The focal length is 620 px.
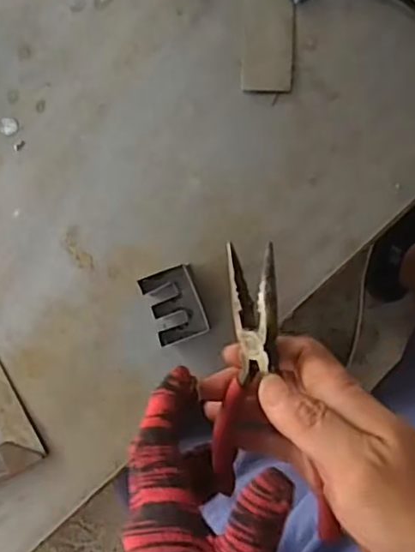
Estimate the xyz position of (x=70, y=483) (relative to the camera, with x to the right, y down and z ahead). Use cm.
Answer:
(-11.1, 16.8, 48.8)

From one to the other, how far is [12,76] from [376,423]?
39.2 centimetres

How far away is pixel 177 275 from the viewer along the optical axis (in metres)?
0.477

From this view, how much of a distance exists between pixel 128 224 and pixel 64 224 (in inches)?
2.04

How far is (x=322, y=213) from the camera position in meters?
0.478

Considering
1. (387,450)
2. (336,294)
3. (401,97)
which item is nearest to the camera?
(387,450)

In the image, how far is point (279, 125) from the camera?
0.483 meters

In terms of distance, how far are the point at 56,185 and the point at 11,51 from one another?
11.2cm

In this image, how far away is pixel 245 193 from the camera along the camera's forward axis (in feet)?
1.587

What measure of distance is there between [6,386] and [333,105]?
0.338 meters

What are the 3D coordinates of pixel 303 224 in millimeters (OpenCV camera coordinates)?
(73, -39, 479)

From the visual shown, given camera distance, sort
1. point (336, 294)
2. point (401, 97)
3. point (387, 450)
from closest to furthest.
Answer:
point (387, 450), point (401, 97), point (336, 294)

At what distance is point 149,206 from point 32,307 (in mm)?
125

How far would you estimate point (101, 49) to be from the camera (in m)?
0.495

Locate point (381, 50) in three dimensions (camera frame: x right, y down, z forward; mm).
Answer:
(128, -167, 478)

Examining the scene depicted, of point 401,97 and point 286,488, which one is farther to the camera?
point 401,97

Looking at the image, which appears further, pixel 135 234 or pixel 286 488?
pixel 135 234

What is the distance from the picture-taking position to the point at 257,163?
48.4cm

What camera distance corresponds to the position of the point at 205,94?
1.592 ft

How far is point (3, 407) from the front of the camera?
491 mm

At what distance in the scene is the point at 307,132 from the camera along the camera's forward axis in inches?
18.91

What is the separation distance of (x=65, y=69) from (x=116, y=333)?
21.4cm
